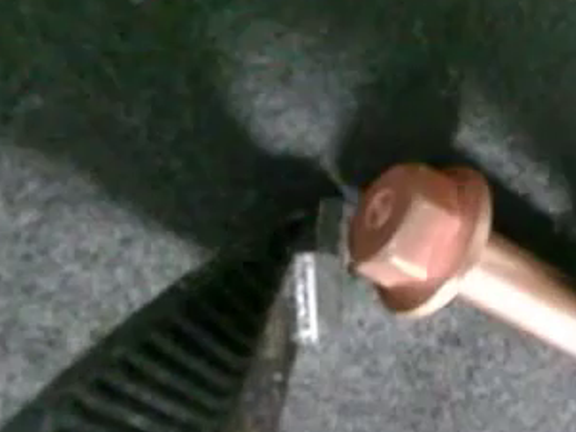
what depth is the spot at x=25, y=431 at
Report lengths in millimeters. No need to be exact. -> 86
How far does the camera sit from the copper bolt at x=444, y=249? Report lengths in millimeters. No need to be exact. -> 101
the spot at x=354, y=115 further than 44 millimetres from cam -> Yep
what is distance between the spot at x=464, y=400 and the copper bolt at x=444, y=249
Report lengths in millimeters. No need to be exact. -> 32
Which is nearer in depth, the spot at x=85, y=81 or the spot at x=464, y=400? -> spot at x=85, y=81
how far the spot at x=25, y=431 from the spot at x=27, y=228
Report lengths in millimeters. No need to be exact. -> 32
